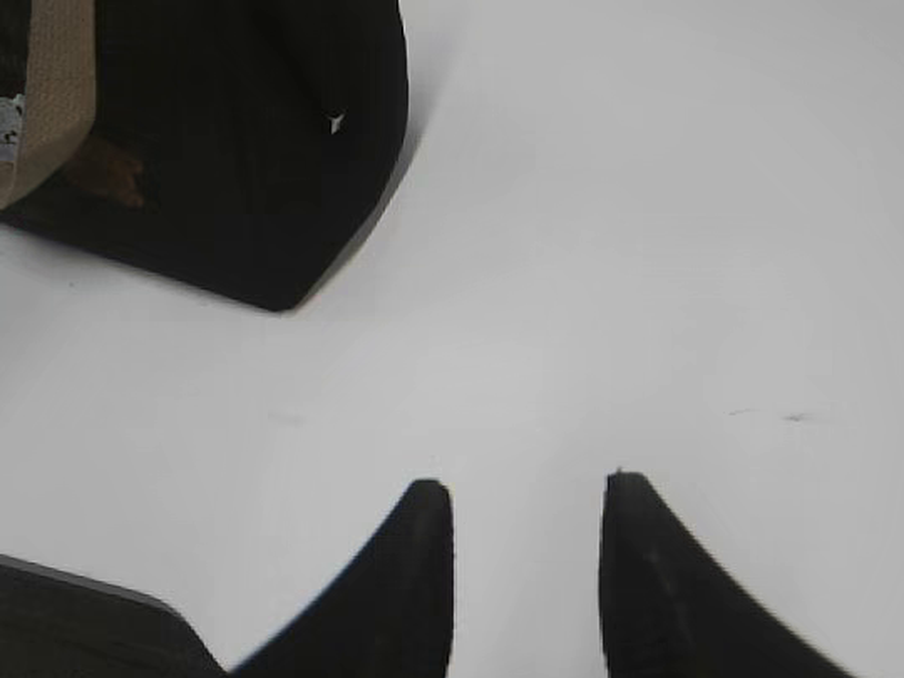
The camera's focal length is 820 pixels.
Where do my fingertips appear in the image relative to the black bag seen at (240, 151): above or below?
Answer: Below
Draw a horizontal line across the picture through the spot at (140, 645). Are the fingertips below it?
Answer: No
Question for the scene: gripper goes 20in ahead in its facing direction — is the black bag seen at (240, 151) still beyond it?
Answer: No
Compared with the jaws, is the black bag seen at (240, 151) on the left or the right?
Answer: Left
